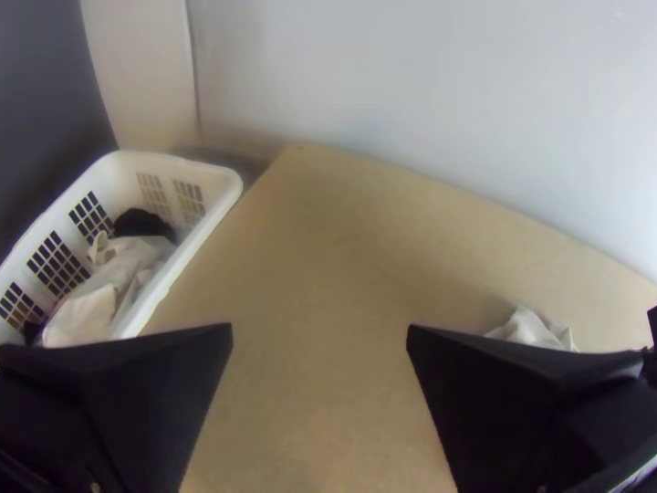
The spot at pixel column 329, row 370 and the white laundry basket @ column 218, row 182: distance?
Estimated: 14.1 inches.
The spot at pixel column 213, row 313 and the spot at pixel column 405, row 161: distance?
Estimated: 19.9 inches.
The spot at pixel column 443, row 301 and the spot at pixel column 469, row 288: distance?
Estimated: 1.9 inches.
